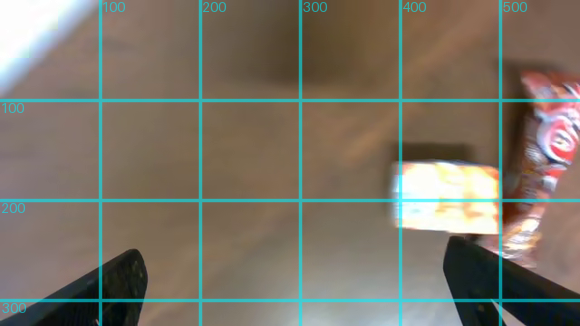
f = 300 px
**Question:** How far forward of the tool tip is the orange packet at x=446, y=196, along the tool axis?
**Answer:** approximately 12.8cm

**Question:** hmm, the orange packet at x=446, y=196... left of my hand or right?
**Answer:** right

